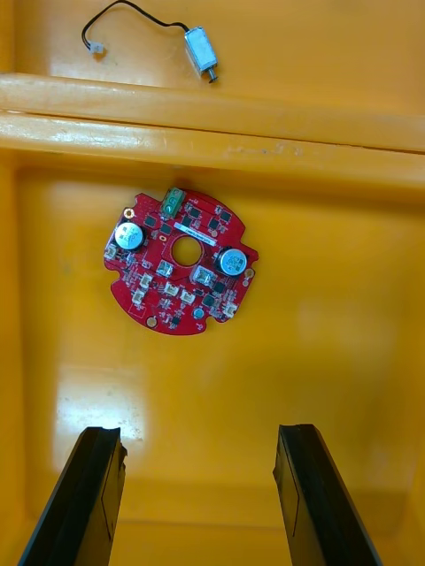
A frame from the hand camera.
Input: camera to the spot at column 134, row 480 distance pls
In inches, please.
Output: 10.2 inches.
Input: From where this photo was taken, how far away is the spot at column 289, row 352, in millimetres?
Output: 241 millimetres.
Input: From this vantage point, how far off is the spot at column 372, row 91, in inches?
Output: 8.1 inches.
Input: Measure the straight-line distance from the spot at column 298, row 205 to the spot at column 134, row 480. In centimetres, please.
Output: 23.3 centimetres.
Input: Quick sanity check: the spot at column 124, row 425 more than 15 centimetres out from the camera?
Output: Yes.
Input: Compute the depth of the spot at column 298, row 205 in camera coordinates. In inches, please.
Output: 8.6 inches.
